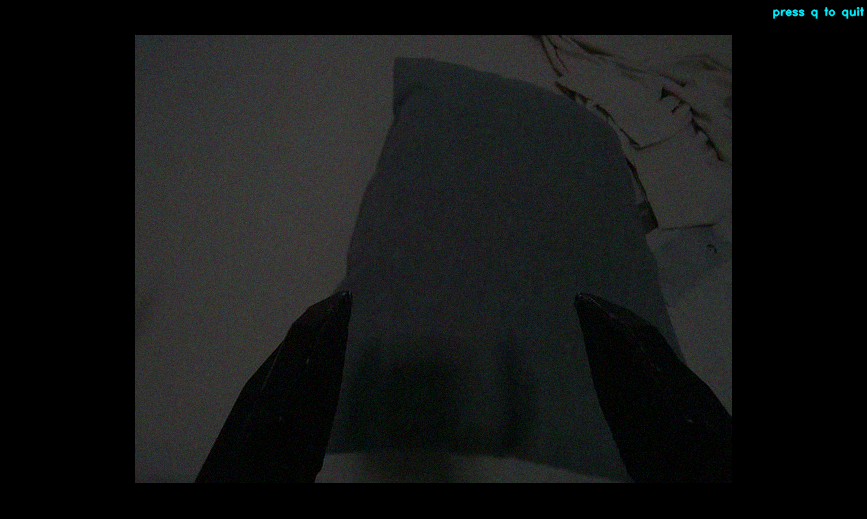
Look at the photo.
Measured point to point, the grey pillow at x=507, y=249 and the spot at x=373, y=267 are 8.9 centimetres apart.
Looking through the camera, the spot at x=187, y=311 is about 32.6 centimetres away.
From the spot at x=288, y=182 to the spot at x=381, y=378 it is 28.6 centimetres.
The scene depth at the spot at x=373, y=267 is 23.9 centimetres.
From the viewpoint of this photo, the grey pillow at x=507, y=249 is 24.9 centimetres away.
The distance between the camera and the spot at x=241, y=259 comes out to 35.8 centimetres.
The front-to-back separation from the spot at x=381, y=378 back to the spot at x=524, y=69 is 37.0 centimetres.
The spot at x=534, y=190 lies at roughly 28.4 centimetres from the camera.
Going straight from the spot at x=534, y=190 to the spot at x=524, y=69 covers 38.2 centimetres.
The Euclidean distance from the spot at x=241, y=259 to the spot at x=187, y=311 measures 6.3 centimetres.
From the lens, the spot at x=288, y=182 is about 41.7 centimetres away.
